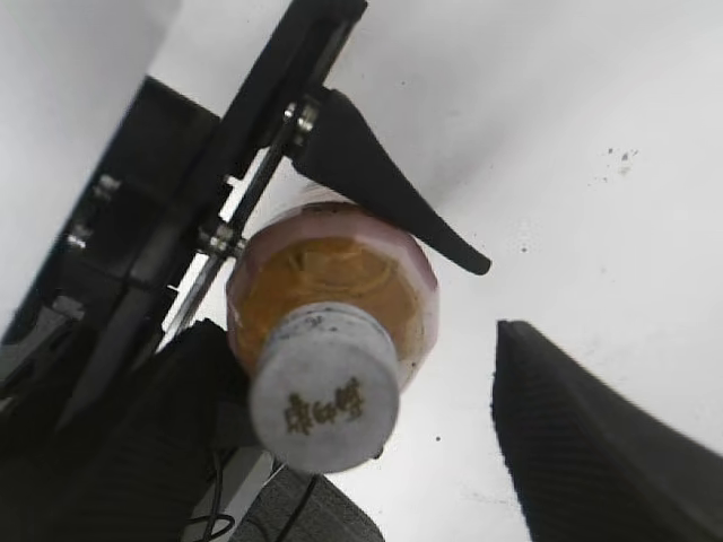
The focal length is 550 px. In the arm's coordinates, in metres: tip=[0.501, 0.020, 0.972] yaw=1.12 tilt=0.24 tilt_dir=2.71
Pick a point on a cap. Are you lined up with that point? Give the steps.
Cap: pixel (325, 388)
Spot straight below the gripper: (358, 365)
Error right in the image ≈ -0.006 m
Error up in the image ≈ 0.004 m
Image right, in the arm's axes = (cos(yaw), sin(yaw)) = (cos(1.12), sin(1.12)) = (0.436, 0.900)
Image up, in the arm's axes = (-sin(yaw), cos(yaw)) = (-0.900, 0.436)
Move = error right × image right + error up × image up = -0.006 × (0.436, 0.900) + 0.004 × (-0.900, 0.436) = (-0.006, -0.004) m
Goal = tip + move = (0.501, 0.020) + (-0.006, -0.004) = (0.495, 0.016) m
Distance to move = √((-0.006)² + (-0.004)²) = 0.007 m
Lined up (within 0.02 m)? 0.007 < 0.02, so yes
